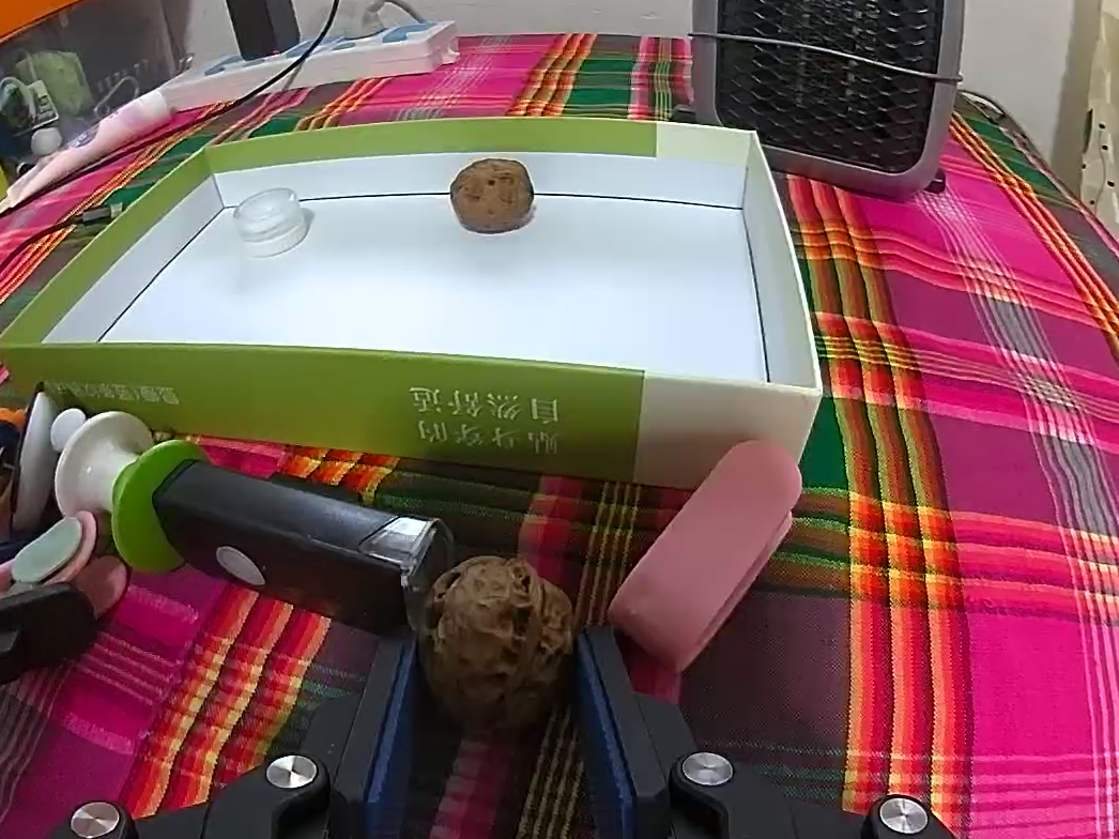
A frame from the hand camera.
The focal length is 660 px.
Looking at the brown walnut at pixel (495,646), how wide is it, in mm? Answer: 26 mm
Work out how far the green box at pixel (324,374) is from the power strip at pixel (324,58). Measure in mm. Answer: 391 mm
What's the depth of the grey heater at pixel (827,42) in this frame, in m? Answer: 0.193 m
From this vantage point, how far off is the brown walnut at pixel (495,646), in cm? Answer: 10.7 cm
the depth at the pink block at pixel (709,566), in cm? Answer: 11.4 cm
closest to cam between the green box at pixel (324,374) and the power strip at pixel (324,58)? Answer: the green box
